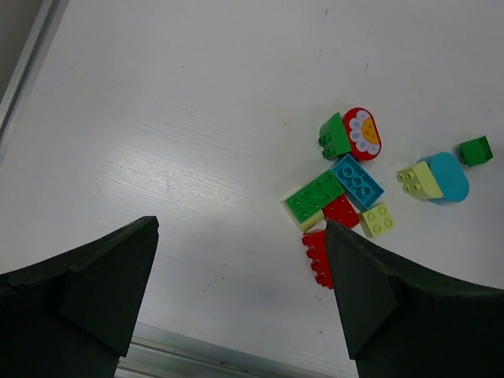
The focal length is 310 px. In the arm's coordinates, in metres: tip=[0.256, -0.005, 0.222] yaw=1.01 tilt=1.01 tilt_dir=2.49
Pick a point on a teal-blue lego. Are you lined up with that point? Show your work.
Teal-blue lego: at (365, 190)
Where the gripper would land if it went straight down: (222, 228)
Error right in the image ≈ 0.170 m
Error up in the image ≈ 0.044 m
Image right, in the arm's axes = (cos(yaw), sin(yaw)) = (cos(1.01), sin(1.01)) = (0.532, 0.847)
Image up, in the arm's axes = (-sin(yaw), cos(yaw)) = (-0.847, 0.532)
Move = error right × image right + error up × image up = 0.170 × (0.532, 0.847) + 0.044 × (-0.847, 0.532) = (0.053, 0.167) m
Target = tip + move = (0.256, -0.005) + (0.053, 0.167) = (0.309, 0.162) m
Distance to move = √(0.053² + 0.167²) = 0.175 m
Lined up (within 0.02 m)? 0.175 ≥ 0.02, so no
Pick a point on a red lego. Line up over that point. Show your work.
Red lego: at (313, 240)
Where the gripper would land if it went straight down: (222, 228)
Error right in the image ≈ 0.101 m
Error up in the image ≈ -0.014 m
Image right, in the arm's axes = (cos(yaw), sin(yaw)) = (cos(1.01), sin(1.01)) = (0.532, 0.847)
Image up, in the arm's axes = (-sin(yaw), cos(yaw)) = (-0.847, 0.532)
Move = error right × image right + error up × image up = 0.101 × (0.532, 0.847) + (-0.014) × (-0.847, 0.532) = (0.066, 0.078) m
Target = tip + move = (0.256, -0.005) + (0.066, 0.078) = (0.322, 0.073) m
Distance to move = √(0.066² + 0.078²) = 0.102 m
Lined up to begin with (within 0.02 m)? 0.102 ≥ 0.02, so no
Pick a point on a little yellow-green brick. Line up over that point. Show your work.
Little yellow-green brick: at (417, 179)
Where the gripper would land if it went straight down: (222, 228)
Error right in the image ≈ 0.226 m
Error up in the image ≈ 0.057 m
Image right, in the arm's axes = (cos(yaw), sin(yaw)) = (cos(1.01), sin(1.01)) = (0.532, 0.847)
Image up, in the arm's axes = (-sin(yaw), cos(yaw)) = (-0.847, 0.532)
Move = error right × image right + error up × image up = 0.226 × (0.532, 0.847) + 0.057 × (-0.847, 0.532) = (0.072, 0.222) m
Target = tip + move = (0.256, -0.005) + (0.072, 0.222) = (0.328, 0.217) m
Distance to move = √(0.072² + 0.222²) = 0.233 m
Lined up to begin with (within 0.02 m)? 0.233 ≥ 0.02, so no
